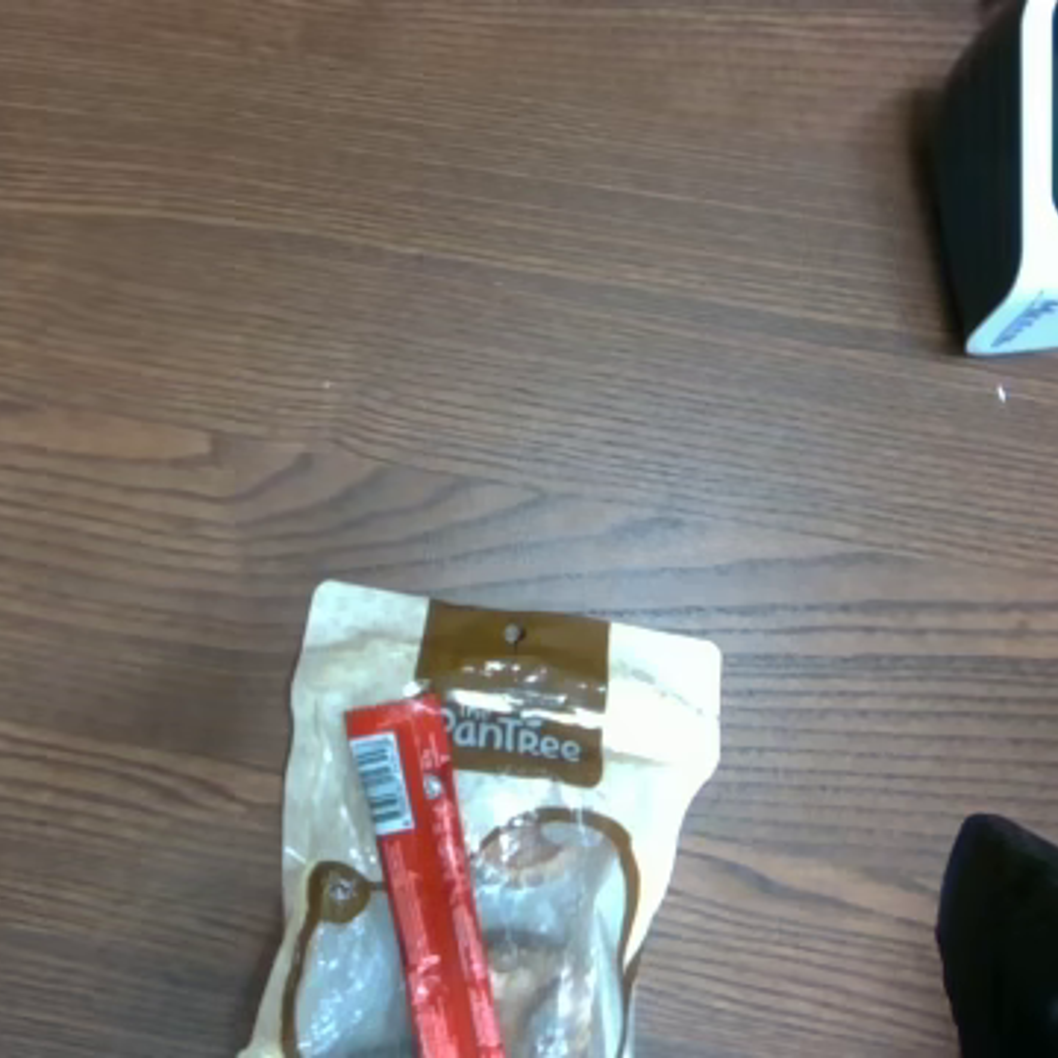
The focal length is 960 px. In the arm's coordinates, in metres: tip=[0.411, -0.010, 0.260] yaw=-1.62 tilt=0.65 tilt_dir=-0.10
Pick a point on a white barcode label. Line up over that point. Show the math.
White barcode label: pixel (377, 780)
Where the gripper would land: (397, 765)
Offset right in the picture ≈ -0.007 m
Offset up in the picture ≈ -0.005 m
Picture right, in the arm's axes = (cos(yaw), sin(yaw)) = (cos(-1.62), sin(-1.62)) = (-0.049, -0.999)
Picture up, in the arm's axes = (-sin(yaw), cos(yaw)) = (0.999, -0.049)
Move = offset right · picture right + offset up · picture up = -0.007 · (-0.049, -0.999) + (-0.005) · (0.999, -0.049) = (-0.005, 0.007) m
Target = tip + move = (0.411, -0.010) + (-0.005, 0.007) = (0.406, -0.003) m
Length of the move = √((-0.005)² + 0.007²) = 0.009 m
Lined up before moving (within 0.02 m)? 0.009 < 0.02, so yes
